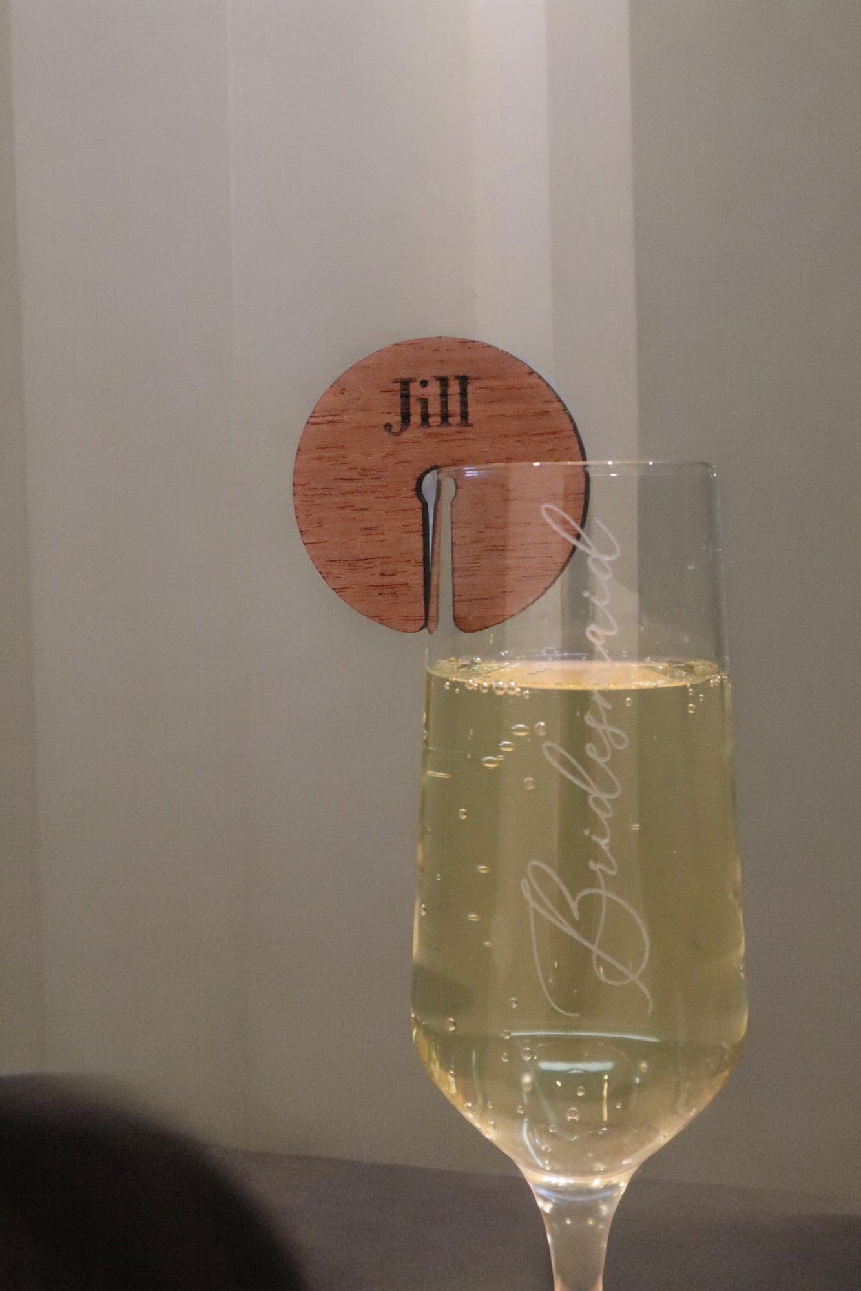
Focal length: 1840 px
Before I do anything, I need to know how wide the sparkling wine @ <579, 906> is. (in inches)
Around 2.2 inches across.

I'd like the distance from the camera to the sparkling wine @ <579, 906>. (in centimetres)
I'd estimate 30.9 centimetres.

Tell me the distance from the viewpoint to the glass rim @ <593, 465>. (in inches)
That's 12.0 inches.

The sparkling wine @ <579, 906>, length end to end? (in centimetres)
8.8 centimetres, roughly.

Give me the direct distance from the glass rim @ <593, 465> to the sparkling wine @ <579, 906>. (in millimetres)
~74 millimetres

